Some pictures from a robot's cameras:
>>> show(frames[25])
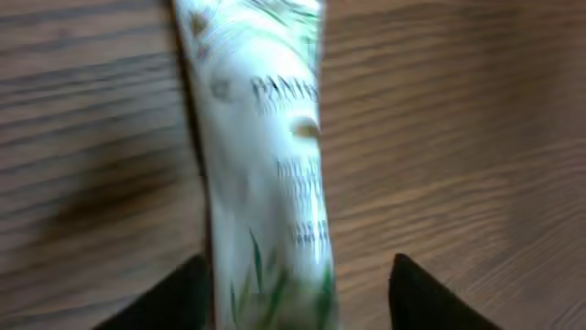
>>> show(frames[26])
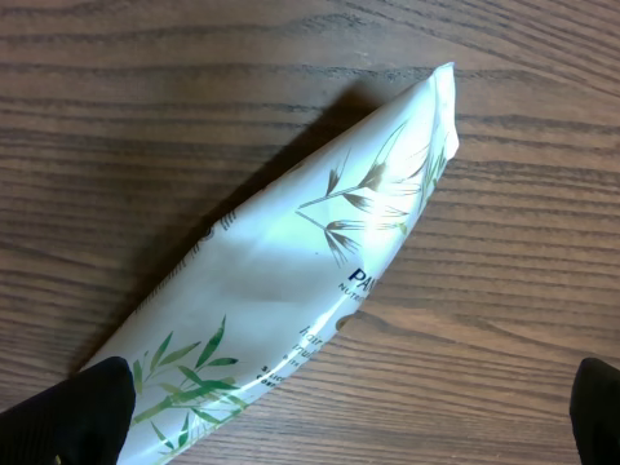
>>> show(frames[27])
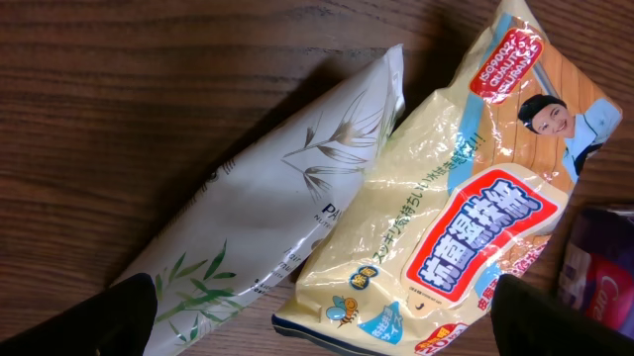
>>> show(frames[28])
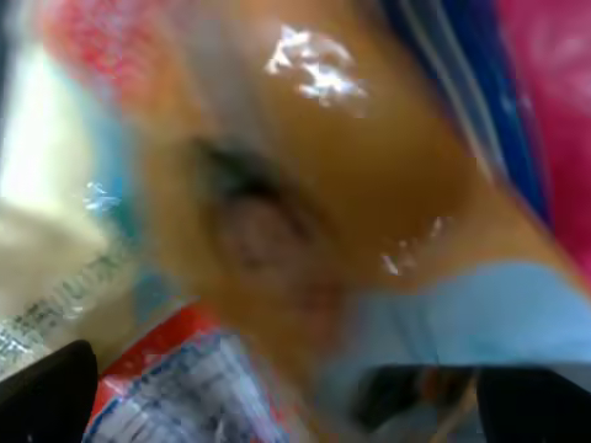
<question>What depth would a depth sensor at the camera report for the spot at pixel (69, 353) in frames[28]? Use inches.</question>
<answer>3.2 in</answer>
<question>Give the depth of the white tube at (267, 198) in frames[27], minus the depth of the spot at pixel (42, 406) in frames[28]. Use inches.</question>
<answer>3.0 in</answer>
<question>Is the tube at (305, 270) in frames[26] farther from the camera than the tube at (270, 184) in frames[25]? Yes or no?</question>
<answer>yes</answer>
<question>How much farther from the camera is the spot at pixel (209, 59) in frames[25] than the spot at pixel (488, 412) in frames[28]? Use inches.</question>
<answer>1.1 in</answer>
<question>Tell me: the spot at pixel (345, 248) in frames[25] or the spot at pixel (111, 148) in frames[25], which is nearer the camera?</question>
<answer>the spot at pixel (111, 148) in frames[25]</answer>
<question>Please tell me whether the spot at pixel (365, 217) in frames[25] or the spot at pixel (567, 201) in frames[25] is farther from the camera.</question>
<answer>the spot at pixel (567, 201) in frames[25]</answer>
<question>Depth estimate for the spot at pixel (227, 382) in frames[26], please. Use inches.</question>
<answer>6.0 in</answer>
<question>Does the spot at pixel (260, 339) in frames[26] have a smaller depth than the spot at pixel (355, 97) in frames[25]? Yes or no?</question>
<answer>yes</answer>
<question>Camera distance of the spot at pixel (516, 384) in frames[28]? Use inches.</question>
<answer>3.1 in</answer>
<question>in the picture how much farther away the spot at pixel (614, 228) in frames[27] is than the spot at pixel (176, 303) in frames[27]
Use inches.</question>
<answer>2.2 in</answer>
